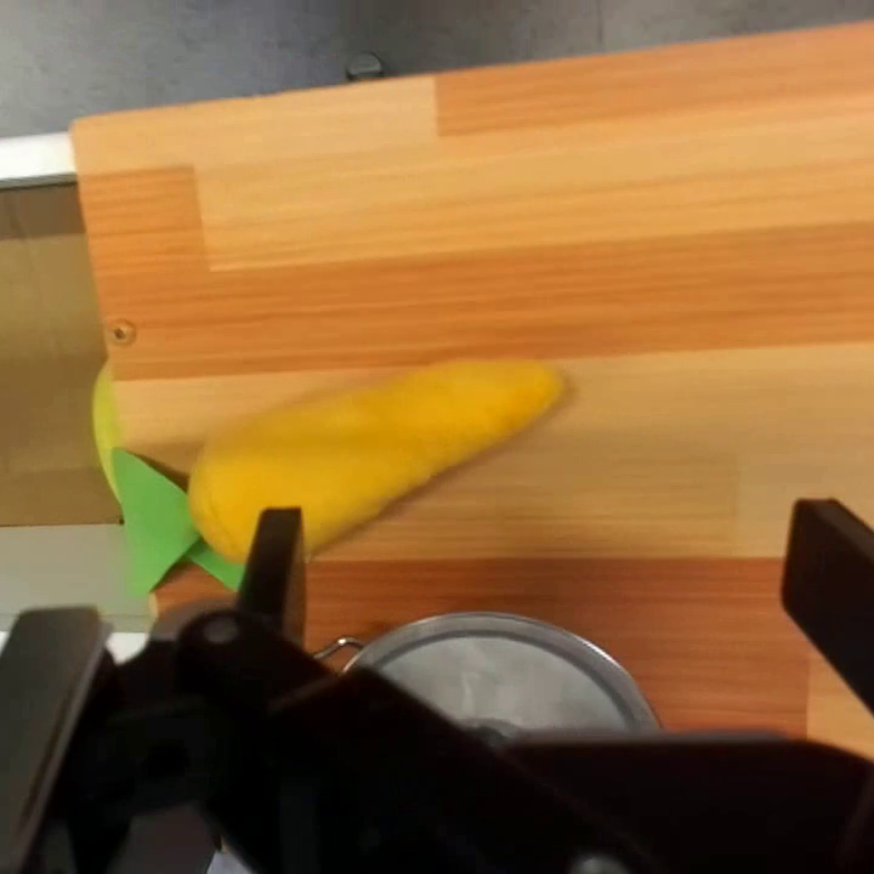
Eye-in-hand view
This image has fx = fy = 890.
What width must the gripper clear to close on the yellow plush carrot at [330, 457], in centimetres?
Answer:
3.1 centimetres or so.
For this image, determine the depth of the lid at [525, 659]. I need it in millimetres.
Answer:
It's roughly 234 millimetres from the lens.
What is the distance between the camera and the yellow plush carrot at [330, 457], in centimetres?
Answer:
Close to 23.8 centimetres.
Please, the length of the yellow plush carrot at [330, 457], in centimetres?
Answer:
Roughly 10.7 centimetres at its longest.
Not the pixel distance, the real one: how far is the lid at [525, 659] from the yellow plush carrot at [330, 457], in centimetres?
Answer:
roughly 7.4 centimetres
